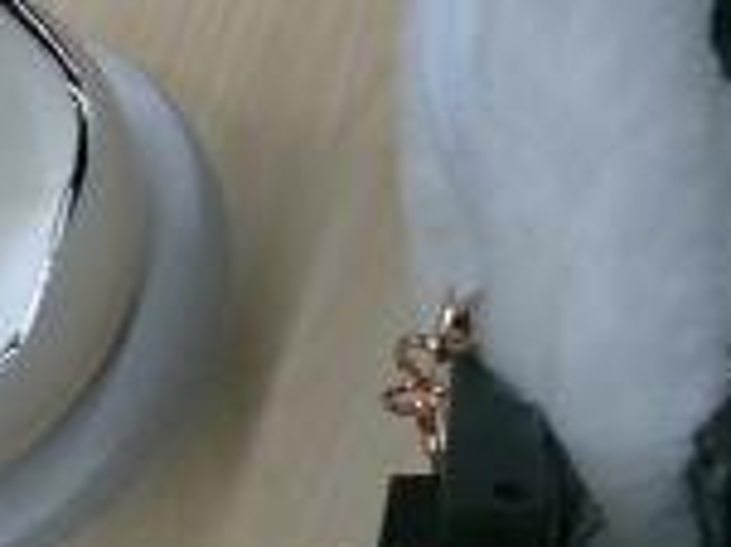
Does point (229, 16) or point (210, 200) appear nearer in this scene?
point (210, 200)

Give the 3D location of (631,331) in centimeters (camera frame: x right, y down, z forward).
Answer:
(2.5, 0.5, 9.6)

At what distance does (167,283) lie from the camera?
28.7cm

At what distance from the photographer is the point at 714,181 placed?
0.347 ft

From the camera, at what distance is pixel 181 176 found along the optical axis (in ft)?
0.982

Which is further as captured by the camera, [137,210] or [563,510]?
[137,210]

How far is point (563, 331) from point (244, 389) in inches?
7.59

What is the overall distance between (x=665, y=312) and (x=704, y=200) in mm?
14

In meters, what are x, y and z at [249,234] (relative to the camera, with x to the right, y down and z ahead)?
(-0.031, -0.010, 0.304)

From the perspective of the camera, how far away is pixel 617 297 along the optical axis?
0.097 meters

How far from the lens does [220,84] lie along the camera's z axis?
33.2 centimetres

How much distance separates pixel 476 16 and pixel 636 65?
0.023 m

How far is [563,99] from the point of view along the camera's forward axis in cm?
10.8

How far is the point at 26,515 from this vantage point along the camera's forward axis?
27.2cm

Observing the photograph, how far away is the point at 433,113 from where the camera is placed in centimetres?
13.7

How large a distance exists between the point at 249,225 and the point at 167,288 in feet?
0.106

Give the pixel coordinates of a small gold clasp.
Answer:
[428,370]

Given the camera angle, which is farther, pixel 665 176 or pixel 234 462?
pixel 234 462
